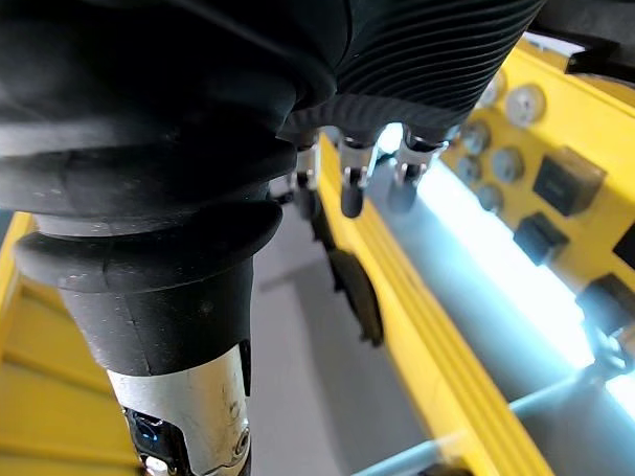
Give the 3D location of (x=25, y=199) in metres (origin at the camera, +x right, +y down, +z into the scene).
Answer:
(-0.043, -0.006, 0.045)

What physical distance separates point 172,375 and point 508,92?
86.9 cm

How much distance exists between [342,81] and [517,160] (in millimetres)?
815

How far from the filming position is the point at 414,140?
0.445 ft

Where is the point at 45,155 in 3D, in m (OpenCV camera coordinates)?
(-0.039, -0.012, 0.044)

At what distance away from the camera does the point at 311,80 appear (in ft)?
0.199

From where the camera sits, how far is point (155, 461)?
0.086m

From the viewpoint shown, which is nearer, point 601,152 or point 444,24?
point 444,24

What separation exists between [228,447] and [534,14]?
5.59 inches

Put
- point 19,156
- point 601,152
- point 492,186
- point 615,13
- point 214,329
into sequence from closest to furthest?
1. point 19,156
2. point 214,329
3. point 615,13
4. point 601,152
5. point 492,186

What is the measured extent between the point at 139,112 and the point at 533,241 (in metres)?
0.913

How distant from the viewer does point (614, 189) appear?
22.09 inches

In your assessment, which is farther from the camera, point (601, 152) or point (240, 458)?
point (601, 152)

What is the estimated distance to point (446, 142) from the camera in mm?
135

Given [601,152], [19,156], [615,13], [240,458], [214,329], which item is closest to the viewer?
[19,156]

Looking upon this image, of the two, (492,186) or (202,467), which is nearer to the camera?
(202,467)

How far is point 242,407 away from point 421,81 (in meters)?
0.108

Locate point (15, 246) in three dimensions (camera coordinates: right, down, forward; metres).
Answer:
(-0.054, 0.001, 0.054)

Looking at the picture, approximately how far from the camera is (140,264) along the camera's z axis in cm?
5.1

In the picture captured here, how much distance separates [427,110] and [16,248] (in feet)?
0.350

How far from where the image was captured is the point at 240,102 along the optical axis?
5.2cm

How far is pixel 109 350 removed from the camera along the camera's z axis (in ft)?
0.215

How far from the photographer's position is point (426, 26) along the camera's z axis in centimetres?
7.3
